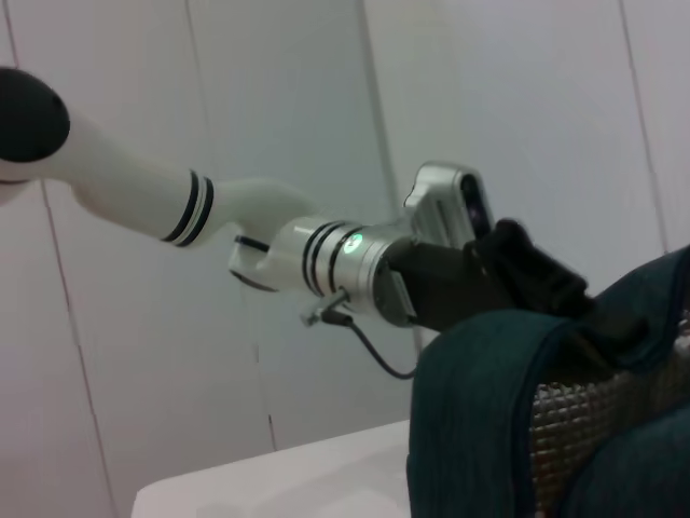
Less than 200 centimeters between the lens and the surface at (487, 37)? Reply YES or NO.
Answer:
YES
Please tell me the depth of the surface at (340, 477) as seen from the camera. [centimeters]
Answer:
63.3 centimeters
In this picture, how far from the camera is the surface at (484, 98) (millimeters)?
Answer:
957 millimeters
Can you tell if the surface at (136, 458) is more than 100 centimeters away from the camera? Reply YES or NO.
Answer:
YES
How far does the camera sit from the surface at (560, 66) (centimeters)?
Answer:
78.0 centimeters
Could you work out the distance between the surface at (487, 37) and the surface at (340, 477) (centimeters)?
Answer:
62.6 centimeters
